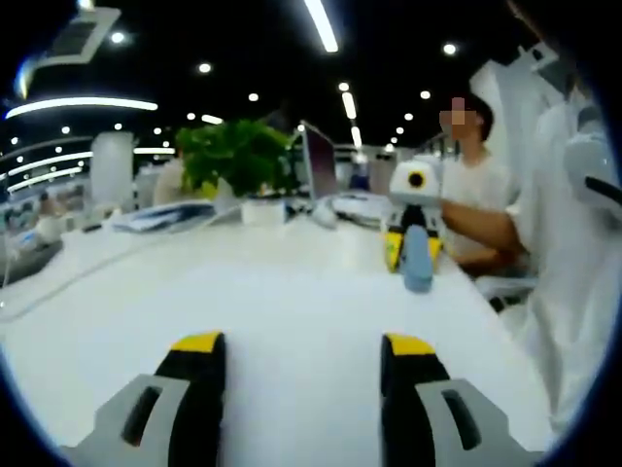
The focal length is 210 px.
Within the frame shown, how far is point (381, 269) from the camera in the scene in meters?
0.237

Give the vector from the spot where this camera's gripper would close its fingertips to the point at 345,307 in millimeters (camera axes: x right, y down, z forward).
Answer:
(31, 5, 39)

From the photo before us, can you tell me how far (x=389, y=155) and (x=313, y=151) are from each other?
5387 millimetres

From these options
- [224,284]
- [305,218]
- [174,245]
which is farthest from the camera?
[305,218]

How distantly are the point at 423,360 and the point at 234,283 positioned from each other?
0.588ft

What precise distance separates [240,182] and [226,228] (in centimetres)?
10.5

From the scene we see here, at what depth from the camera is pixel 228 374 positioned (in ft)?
0.305

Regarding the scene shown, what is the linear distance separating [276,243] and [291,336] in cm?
20.7

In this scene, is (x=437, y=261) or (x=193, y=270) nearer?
(x=193, y=270)

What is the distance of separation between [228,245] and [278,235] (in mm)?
93

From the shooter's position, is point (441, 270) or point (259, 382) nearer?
point (259, 382)

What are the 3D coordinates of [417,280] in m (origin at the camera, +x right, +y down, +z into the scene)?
(0.097, 0.037, 0.170)

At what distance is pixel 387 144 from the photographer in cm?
500.5

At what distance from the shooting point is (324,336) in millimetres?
131

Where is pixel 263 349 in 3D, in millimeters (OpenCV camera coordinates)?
(-30, 69, 117)

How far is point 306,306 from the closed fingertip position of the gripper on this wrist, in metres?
0.041

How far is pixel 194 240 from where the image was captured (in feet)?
1.098

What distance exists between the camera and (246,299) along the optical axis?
0.567ft

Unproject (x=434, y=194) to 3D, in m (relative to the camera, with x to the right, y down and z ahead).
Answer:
(0.174, -0.065, 0.251)

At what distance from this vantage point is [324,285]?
0.200 meters

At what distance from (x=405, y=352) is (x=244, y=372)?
87mm

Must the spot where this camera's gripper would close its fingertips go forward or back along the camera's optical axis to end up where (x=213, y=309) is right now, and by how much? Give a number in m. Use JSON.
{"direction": "forward", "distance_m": 0.027}

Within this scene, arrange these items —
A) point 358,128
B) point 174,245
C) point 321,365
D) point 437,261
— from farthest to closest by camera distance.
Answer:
point 358,128
point 174,245
point 437,261
point 321,365

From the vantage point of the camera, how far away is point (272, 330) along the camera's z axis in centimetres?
13.5

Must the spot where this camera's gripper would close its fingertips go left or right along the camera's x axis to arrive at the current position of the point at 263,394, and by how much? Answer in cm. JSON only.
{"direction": "left", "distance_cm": 2.2}

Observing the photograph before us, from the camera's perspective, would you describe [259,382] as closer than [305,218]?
Yes

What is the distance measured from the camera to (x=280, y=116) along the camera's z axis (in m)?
1.689
